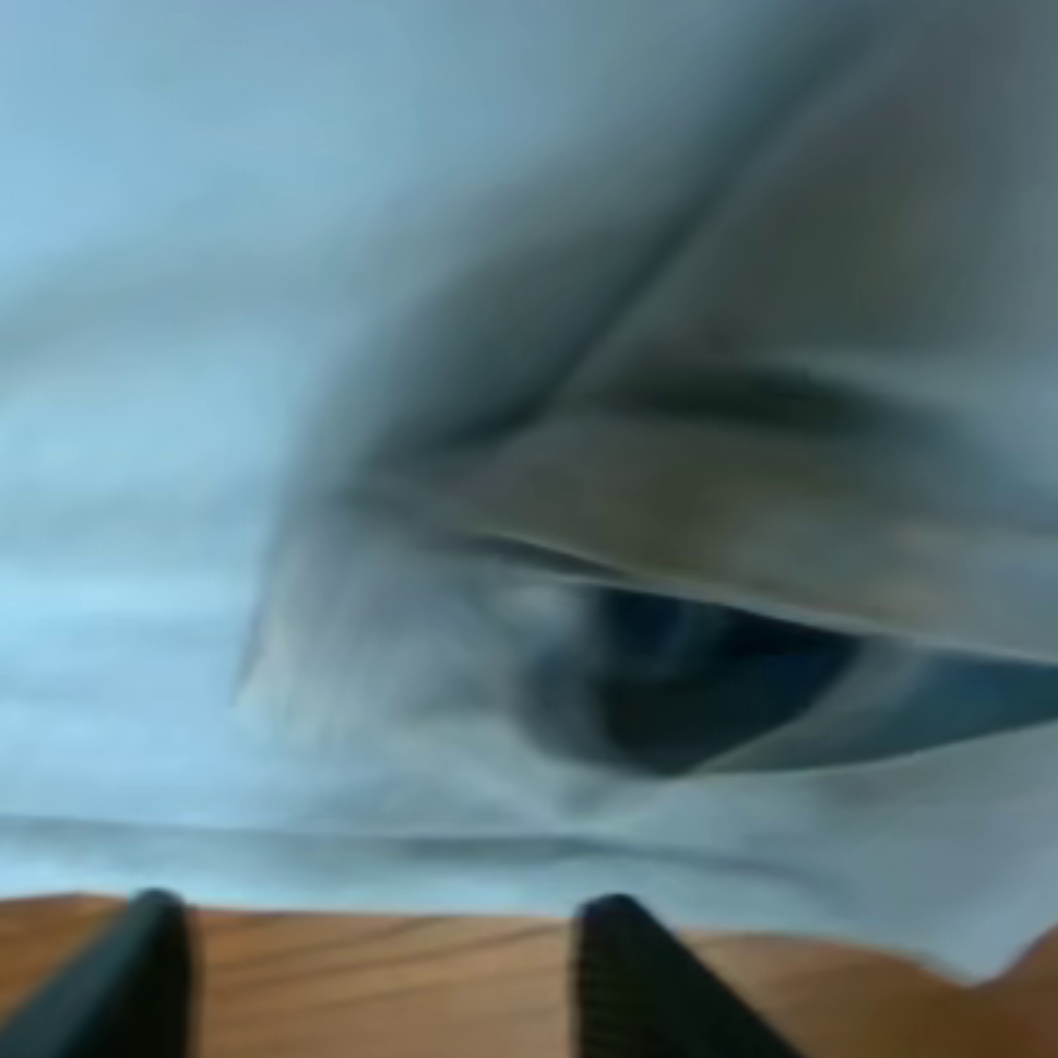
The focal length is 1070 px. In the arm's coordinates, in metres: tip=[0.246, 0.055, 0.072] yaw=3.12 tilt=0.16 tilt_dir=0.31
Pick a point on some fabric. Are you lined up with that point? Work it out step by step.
Fabric: pixel (57, 384)
Spot straight below the gripper: (462, 548)
Gap right in the image ≈ -0.065 m
Gap up in the image ≈ 0.022 m
Image right, in the arm's axes = (cos(yaw), sin(yaw)) = (cos(3.12), sin(3.12)) = (-1.000, 0.022)
Image up, in the arm's axes = (-sin(yaw), cos(yaw)) = (-0.022, -1.000)
Move = gap right × image right + gap up × image up = -0.065 × (-1.000, 0.022) + 0.022 × (-0.022, -1.000) = (0.065, -0.023) m
Goal = tip + move = (0.246, 0.055) + (0.065, -0.023) = (0.311, 0.032) m
Length of the move = √(0.065² + (-0.023)²) = 0.069 m
Lined up (within 0.02 m)? 0.069 ≥ 0.02, so no
